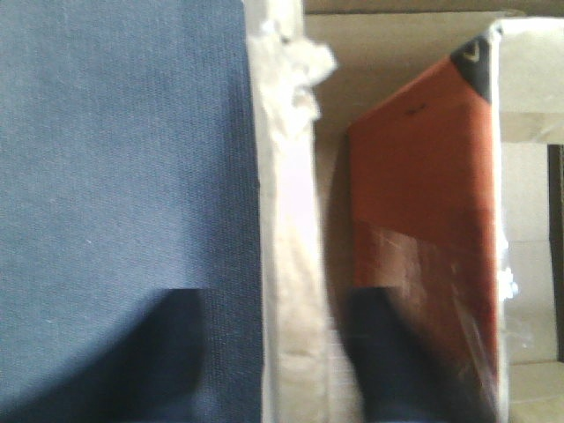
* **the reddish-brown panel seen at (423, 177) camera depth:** 129 millimetres
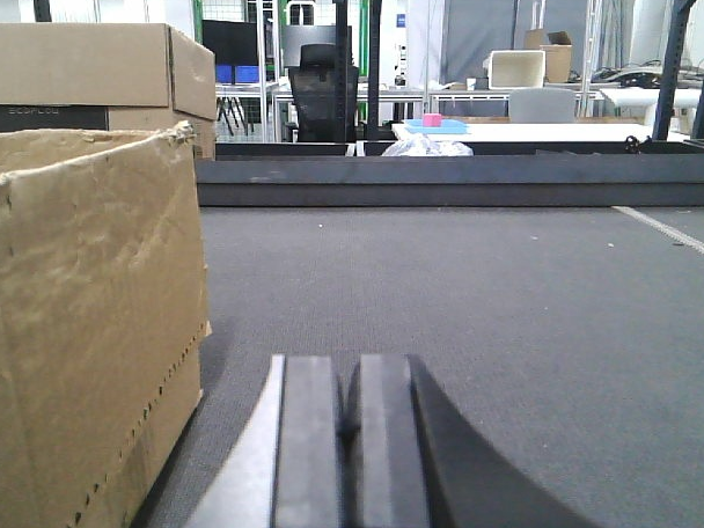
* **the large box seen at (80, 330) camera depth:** 223 millimetres
